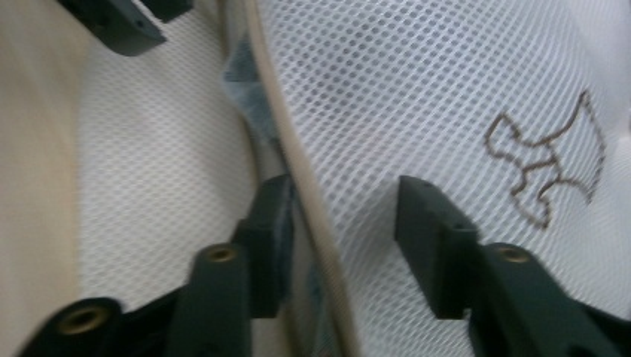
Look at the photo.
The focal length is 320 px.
Q: What depth does the camera see pixel (488, 18) at (centimeters)?
A: Approx. 11.0 cm
Q: How far is pixel (168, 18) beyond pixel (392, 213) as seen from the camera (centimeters)?
A: Approx. 5.7 cm
Q: Based on this photo, what's the distance between pixel (392, 213) and pixel (168, 18) (centimeters)?
A: Approx. 14.2 cm
Q: what is distance of pixel (527, 134) to the camera
Give it in centimeters.
A: Approx. 11.0 cm
Q: Is pixel (532, 244) farther from the camera than pixel (107, 116)? (Y/N)
A: N
Q: Pixel (106, 176) — depth (centimeters)?
A: Approx. 15.4 cm
